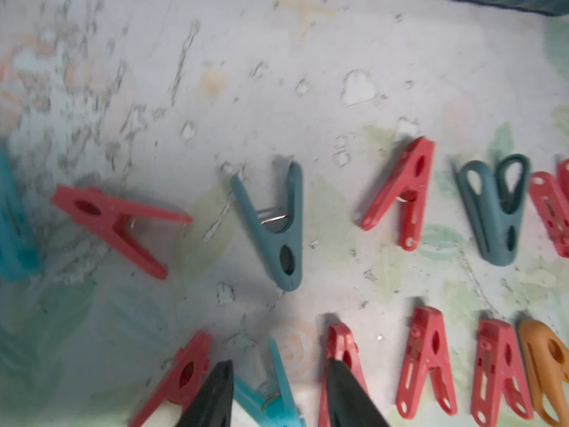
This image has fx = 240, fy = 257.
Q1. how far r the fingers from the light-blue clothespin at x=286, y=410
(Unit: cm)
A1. 4.1 cm

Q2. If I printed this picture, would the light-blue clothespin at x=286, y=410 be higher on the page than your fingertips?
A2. no

